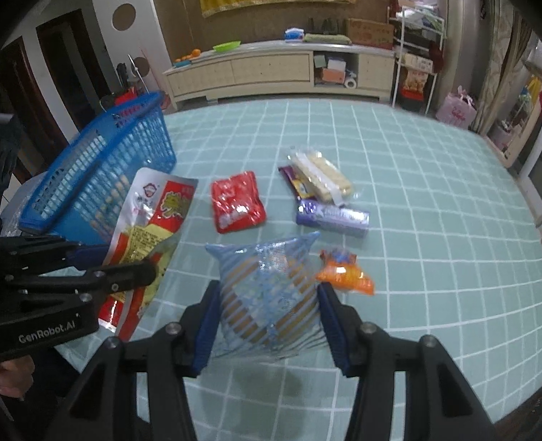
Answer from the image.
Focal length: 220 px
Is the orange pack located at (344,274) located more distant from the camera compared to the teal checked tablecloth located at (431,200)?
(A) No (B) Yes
A
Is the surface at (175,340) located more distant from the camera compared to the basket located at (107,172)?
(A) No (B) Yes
A
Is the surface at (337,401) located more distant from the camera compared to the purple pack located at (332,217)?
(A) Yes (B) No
B
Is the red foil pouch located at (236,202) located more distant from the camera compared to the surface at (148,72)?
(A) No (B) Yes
A
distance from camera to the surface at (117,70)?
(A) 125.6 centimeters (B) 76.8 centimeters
A
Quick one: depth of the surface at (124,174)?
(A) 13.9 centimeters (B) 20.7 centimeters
B
